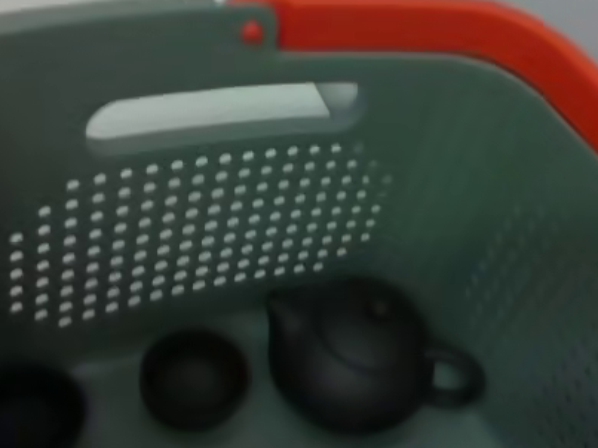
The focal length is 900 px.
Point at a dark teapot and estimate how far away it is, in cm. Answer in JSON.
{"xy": [352, 352], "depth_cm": 40.1}
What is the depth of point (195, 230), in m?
0.385
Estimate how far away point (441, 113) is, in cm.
39.1
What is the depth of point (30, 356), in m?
0.384
